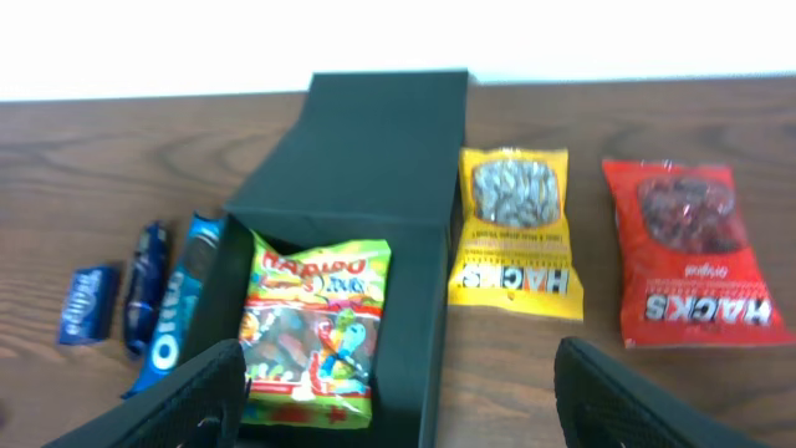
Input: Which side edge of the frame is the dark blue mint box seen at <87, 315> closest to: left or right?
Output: left
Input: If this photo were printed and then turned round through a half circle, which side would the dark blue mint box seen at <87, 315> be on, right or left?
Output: right
